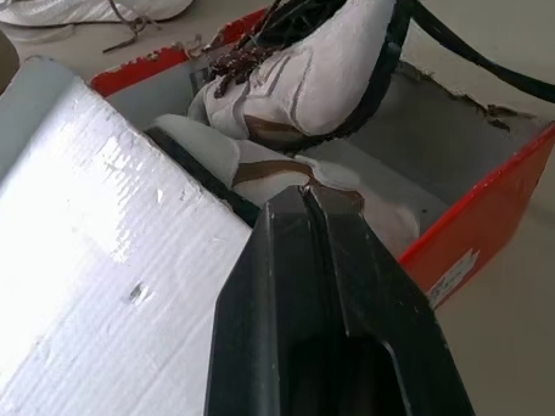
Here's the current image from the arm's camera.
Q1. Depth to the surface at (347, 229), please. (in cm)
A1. 7.5 cm

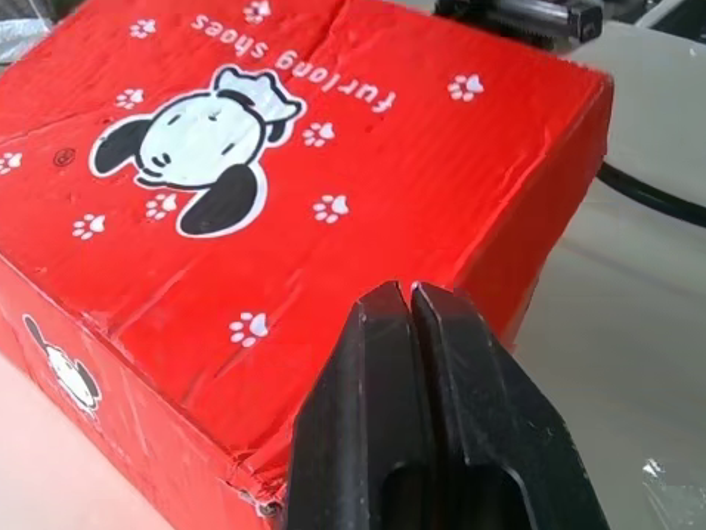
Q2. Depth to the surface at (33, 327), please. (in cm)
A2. 17.7 cm

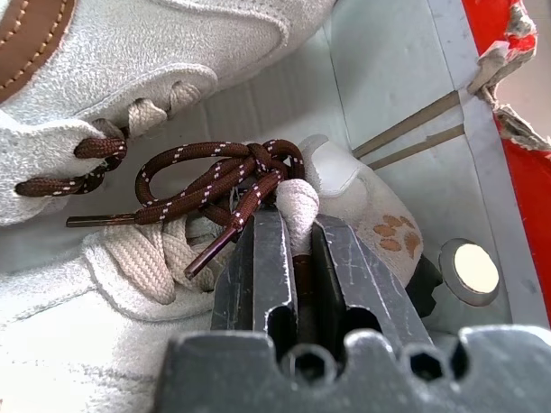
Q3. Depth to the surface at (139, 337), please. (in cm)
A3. 9.1 cm

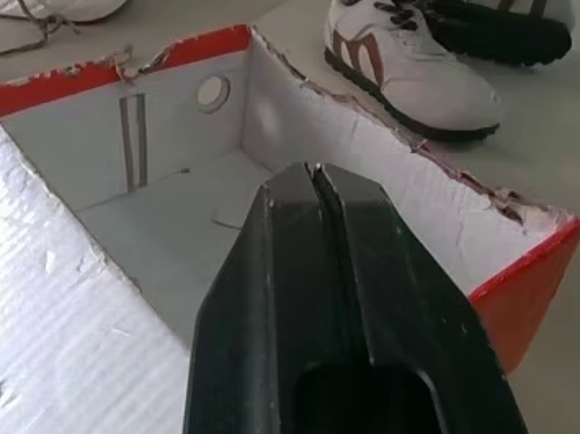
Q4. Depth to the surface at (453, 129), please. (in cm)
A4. 36.5 cm

